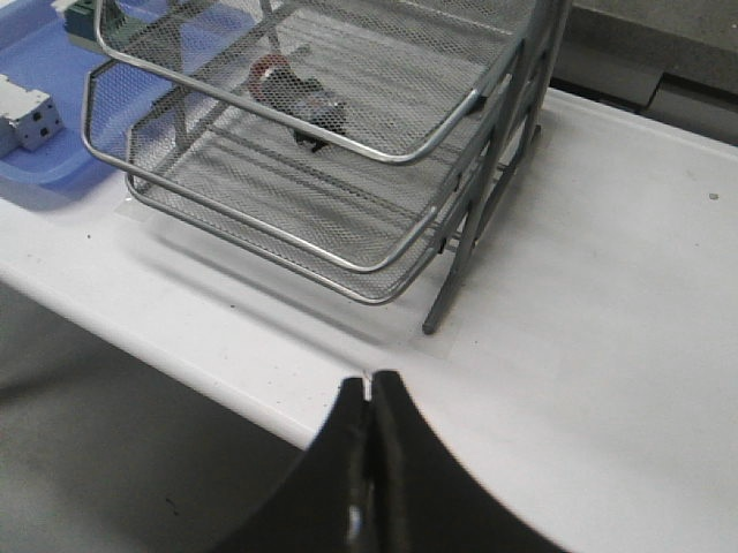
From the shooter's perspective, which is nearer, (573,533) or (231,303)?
(573,533)

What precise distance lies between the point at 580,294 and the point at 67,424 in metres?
1.096

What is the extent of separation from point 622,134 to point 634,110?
52 mm

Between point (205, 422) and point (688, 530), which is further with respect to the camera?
point (205, 422)

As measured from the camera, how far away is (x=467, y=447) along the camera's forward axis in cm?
37.6

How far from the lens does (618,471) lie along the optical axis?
14.58 inches

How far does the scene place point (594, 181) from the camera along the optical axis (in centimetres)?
54.4

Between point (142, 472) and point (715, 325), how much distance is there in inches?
40.53

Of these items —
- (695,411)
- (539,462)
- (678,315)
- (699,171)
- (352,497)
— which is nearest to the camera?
(352,497)

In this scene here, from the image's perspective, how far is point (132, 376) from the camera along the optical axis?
123.1cm

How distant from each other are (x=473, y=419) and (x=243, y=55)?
0.951 feet

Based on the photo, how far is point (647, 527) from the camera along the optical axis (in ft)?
1.147

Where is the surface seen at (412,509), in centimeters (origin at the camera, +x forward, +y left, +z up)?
(6.7, -0.6, -2.9)

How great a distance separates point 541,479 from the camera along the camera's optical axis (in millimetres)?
365

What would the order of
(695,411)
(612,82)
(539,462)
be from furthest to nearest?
(612,82) > (695,411) > (539,462)

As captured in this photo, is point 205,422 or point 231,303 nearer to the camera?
point 231,303

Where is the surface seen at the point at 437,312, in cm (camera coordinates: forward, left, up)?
(42.8, -5.5, -3.7)

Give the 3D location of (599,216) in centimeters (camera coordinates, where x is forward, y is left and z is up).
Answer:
(51.6, -21.1, 4.3)

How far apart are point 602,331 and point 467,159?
187mm

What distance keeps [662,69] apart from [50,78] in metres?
0.617

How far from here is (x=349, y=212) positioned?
0.494 metres

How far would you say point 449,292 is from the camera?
1.442ft

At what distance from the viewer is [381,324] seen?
0.432 m
